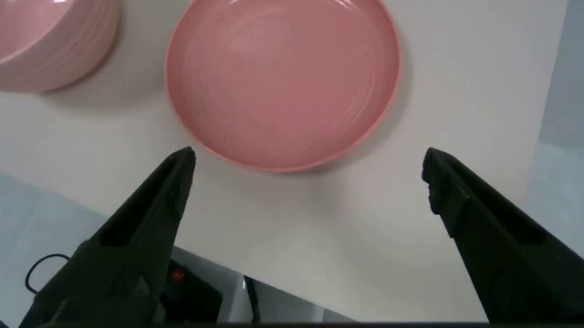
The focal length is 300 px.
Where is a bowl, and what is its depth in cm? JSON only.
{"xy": [283, 68], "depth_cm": 23.9}
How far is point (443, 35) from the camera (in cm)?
22.9
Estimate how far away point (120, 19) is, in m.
0.262
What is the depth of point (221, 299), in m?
0.756
